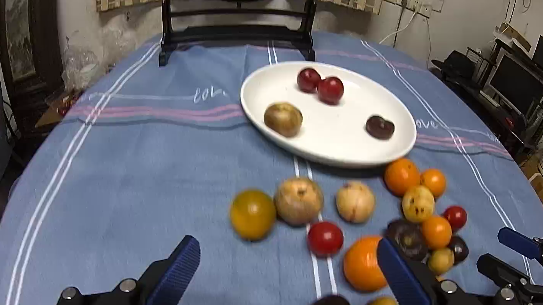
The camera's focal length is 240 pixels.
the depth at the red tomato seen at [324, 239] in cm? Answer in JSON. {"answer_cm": 17.7}
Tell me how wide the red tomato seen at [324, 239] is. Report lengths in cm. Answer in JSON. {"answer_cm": 2.9}
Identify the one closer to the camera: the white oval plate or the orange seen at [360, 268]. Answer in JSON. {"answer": "orange"}
